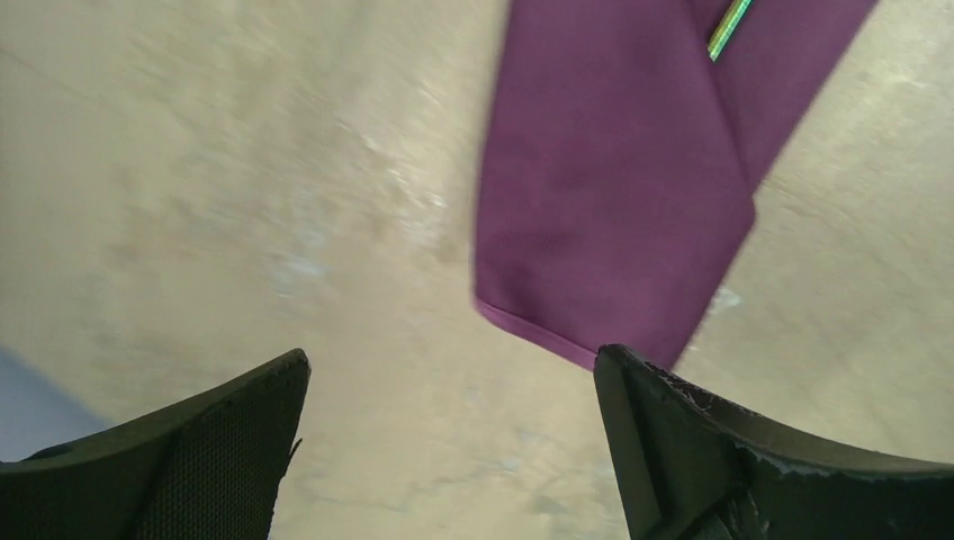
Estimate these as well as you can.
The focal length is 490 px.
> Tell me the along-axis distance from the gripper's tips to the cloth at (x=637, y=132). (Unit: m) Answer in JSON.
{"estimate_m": 0.076}
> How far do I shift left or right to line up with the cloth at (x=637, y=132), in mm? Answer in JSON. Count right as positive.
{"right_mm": 64}
